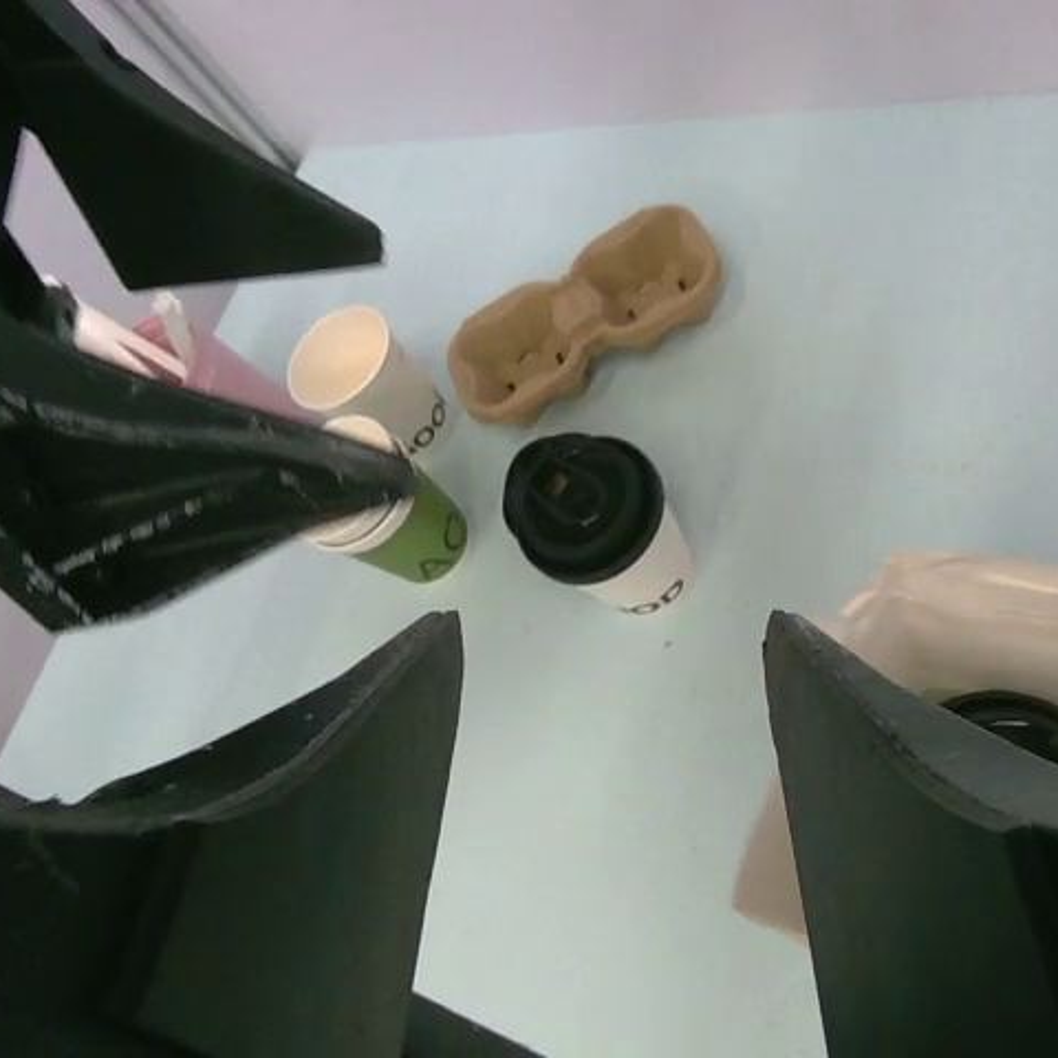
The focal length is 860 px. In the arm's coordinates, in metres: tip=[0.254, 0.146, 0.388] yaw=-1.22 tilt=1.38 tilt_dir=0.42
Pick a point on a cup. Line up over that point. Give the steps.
Cup: at (587, 508)
Going straight down, the gripper lands at: (867, 848)
Offset right in the image ≈ -0.111 m
Offset up in the image ≈ 0.171 m
Image right, in the arm's axes = (cos(yaw), sin(yaw)) = (cos(-1.22), sin(-1.22)) = (0.344, -0.939)
Image up, in the arm's axes = (-sin(yaw), cos(yaw)) = (0.939, 0.344)
Move = offset right * image right + offset up * image up = -0.111 * (0.344, -0.939) + 0.171 * (0.939, 0.344) = (0.122, 0.163) m
New position = tip + move = (0.254, 0.146) + (0.122, 0.163) = (0.376, 0.309) m
Length of the move = sqrt(0.122^2 + 0.163^2) = 0.204 m
Lined up before moving (within 0.02 m)? 0.204 >= 0.02, so no
